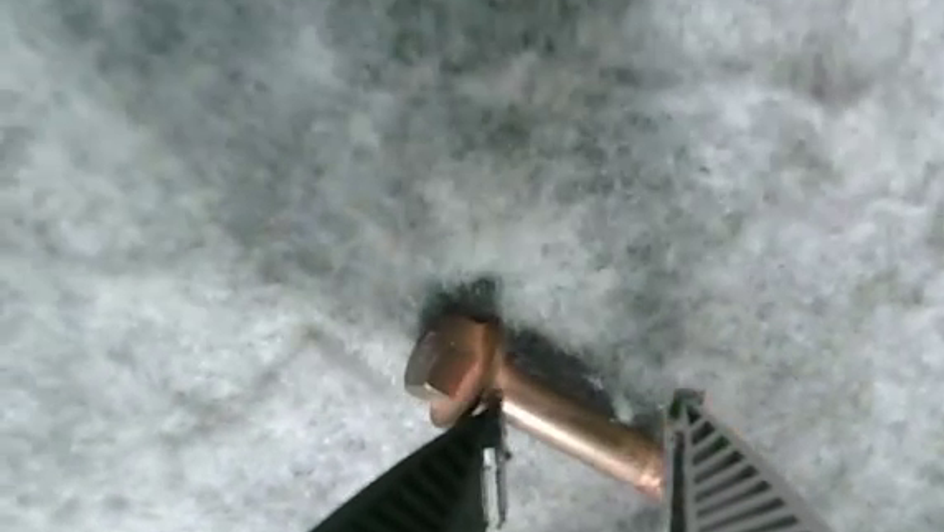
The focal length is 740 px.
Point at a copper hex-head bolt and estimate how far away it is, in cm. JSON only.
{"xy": [459, 367], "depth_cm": 12.3}
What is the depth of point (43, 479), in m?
0.128
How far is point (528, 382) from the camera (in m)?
0.131
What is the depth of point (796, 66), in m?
0.120
